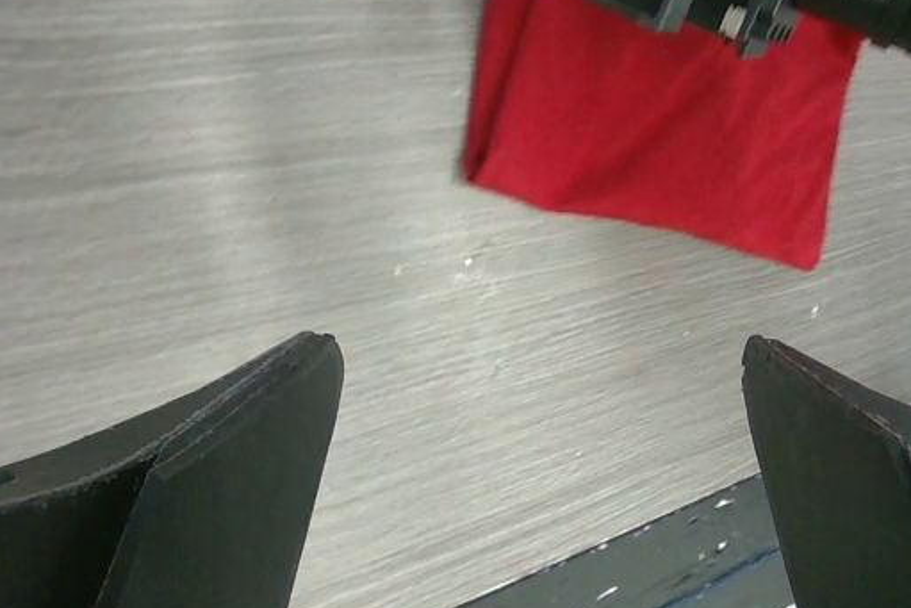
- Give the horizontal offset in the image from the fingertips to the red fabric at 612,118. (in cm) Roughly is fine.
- 3 centimetres to the right.
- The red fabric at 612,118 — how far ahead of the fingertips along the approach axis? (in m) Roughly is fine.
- 0.20 metres.
